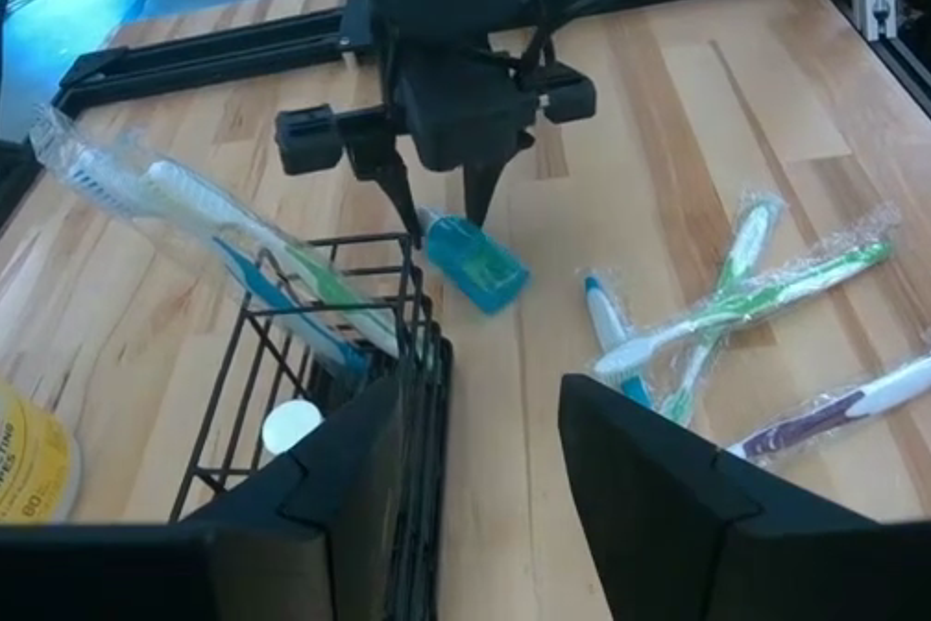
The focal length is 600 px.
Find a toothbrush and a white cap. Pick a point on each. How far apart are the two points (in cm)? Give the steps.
Toothbrush: at (743, 305), depth ≈ 30.4 cm
White cap: at (294, 418), depth ≈ 21.4 cm
Difference in the image plane ≈ 21.2 cm
Depth difference = 30.4 − 21.4 = 9.0 cm
Total distance = √(difference in the image plane² + depth difference²) = √(21.2² + 9.0²) = 23.0 cm
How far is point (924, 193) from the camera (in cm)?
34.4
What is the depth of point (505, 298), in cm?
35.4
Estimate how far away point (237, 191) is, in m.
0.48
